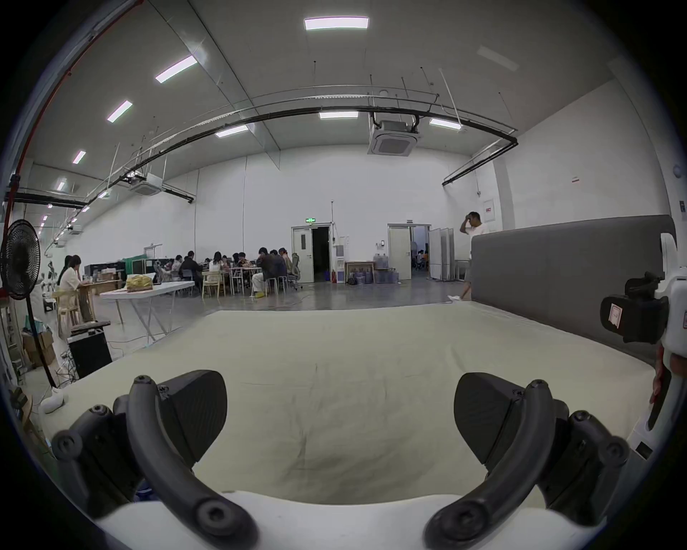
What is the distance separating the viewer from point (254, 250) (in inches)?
283.04

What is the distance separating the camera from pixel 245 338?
862 millimetres

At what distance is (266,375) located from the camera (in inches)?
21.83

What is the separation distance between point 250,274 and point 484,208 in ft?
30.09

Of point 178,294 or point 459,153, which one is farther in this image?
point 459,153

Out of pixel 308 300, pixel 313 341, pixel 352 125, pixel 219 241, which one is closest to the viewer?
pixel 313 341

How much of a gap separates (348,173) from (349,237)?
2497 mm

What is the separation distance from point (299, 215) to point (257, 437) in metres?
7.51

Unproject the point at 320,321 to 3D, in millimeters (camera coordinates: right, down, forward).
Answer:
(-135, 257, 1132)

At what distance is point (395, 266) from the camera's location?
7.48 meters

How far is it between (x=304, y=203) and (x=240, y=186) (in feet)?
9.17

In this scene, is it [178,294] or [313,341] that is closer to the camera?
[313,341]

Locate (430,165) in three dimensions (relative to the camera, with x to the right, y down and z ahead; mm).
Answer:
(3606, -4594, 7163)

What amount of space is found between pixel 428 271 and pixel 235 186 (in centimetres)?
888.7

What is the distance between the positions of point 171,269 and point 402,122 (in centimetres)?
726.3

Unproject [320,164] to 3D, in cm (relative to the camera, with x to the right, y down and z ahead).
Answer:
(-88.4, -429.5, 704.8)

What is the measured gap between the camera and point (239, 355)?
67.8 cm

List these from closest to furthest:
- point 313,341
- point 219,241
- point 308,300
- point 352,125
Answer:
point 313,341 < point 308,300 < point 352,125 < point 219,241

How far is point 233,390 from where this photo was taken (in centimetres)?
45.6

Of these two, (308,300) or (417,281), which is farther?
(417,281)

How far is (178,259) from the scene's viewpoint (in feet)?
15.64

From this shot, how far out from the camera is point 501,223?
242.42 inches

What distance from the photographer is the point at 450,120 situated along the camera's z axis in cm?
311.7
